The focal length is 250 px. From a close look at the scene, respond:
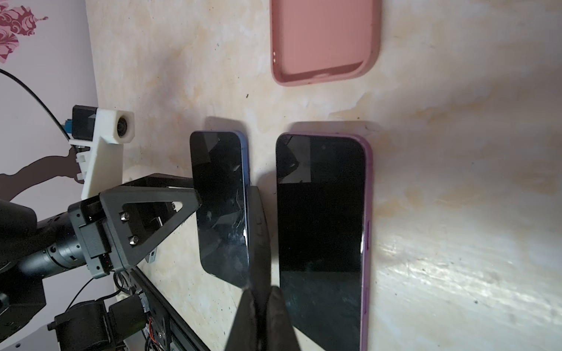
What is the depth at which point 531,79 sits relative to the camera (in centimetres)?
10.3

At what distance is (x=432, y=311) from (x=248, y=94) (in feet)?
0.606

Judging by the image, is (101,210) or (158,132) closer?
(101,210)

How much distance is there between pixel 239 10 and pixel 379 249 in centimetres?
20.0

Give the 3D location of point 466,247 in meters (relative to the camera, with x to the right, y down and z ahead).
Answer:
(0.087, 0.031, 0.128)

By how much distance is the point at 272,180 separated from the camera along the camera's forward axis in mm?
209

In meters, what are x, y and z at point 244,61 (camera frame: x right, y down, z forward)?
(-0.032, -0.093, 0.208)

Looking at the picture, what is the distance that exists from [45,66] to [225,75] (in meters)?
0.644

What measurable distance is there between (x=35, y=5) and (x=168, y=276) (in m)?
0.681

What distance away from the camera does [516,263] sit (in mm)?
118

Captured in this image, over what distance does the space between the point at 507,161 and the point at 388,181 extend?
1.93 inches

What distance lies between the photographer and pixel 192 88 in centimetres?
27.2

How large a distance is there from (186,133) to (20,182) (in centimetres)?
57.3

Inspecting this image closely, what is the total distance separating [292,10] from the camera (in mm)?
166

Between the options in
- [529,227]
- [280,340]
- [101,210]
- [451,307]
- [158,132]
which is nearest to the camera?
[280,340]

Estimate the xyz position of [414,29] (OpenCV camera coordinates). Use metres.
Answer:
(0.065, -0.068, 0.124)

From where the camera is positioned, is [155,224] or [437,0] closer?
[437,0]

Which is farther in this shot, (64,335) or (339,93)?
(64,335)

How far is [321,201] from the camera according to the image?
169 mm

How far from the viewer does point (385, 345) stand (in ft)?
0.546

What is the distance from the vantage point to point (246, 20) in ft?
0.650

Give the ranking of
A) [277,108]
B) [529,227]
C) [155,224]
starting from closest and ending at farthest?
[529,227] → [277,108] → [155,224]

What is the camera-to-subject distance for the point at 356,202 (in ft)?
0.495
